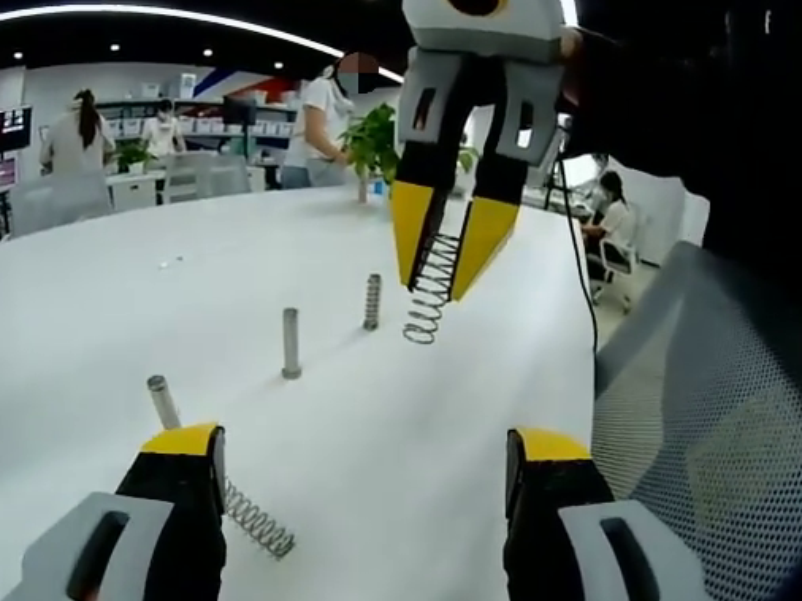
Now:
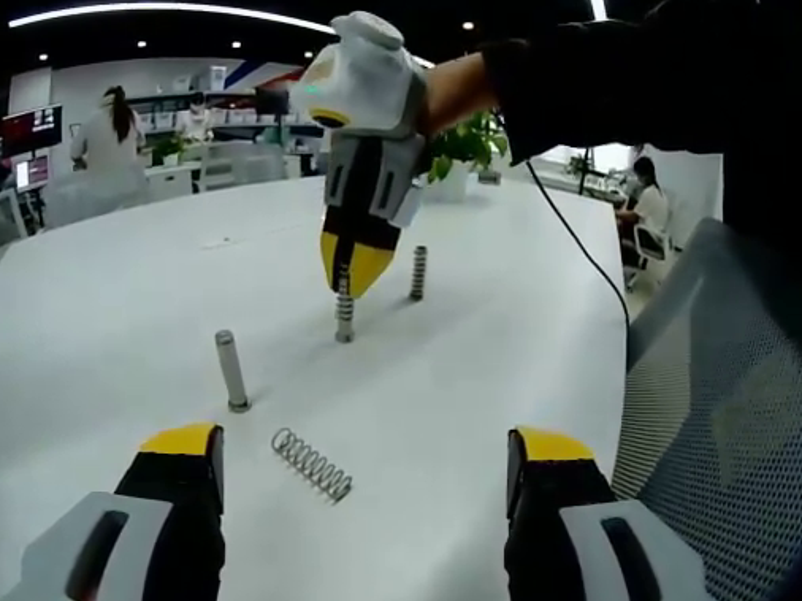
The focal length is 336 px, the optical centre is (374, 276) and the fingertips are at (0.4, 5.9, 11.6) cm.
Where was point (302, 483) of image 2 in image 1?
[243, 539]
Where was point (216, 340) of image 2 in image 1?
[149, 385]
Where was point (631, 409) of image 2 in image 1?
[599, 443]
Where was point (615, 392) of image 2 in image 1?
[586, 420]
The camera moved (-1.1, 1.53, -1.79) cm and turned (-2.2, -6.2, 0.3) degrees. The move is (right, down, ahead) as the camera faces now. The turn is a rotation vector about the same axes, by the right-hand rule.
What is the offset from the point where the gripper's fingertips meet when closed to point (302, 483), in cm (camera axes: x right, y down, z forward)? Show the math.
Match in image 1: (243, 539)
Lens distortion: too large to triangulate
Depth ≈ 15.5 cm
Right of the camera ≈ -3.9 cm
Down from the camera ≈ 11.3 cm
Offset = (right, down, depth) - fingertips = (-3.9, 11.3, 15.5) - (0.4, 5.9, 11.6) = (-4.3, 5.4, 3.9) cm
Would the fingertips close on that exact spot? no
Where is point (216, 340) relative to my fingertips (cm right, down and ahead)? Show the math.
Match in image 1: (149, 385)
Lens distortion: too large to triangulate
Depth ≈ 18.0 cm
Right of the camera ≈ -9.3 cm
Down from the camera ≈ 3.8 cm
Offset = (right, down, depth) - fingertips = (-9.3, 3.8, 18.0) - (0.4, 5.9, 11.6) = (-9.7, -2.1, 6.4) cm
Would the fingertips close on that exact spot? no
